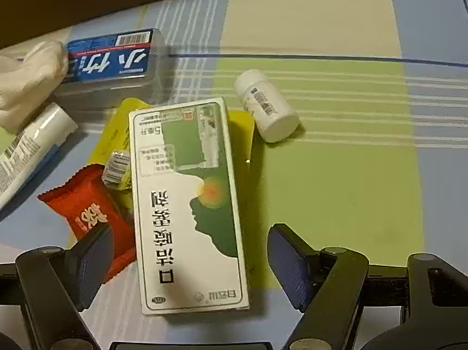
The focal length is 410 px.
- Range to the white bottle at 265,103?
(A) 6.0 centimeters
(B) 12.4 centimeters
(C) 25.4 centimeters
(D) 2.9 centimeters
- C
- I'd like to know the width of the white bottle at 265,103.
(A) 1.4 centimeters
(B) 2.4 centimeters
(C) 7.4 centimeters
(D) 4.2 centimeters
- B
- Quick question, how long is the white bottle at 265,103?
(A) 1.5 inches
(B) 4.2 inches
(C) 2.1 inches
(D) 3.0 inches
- C
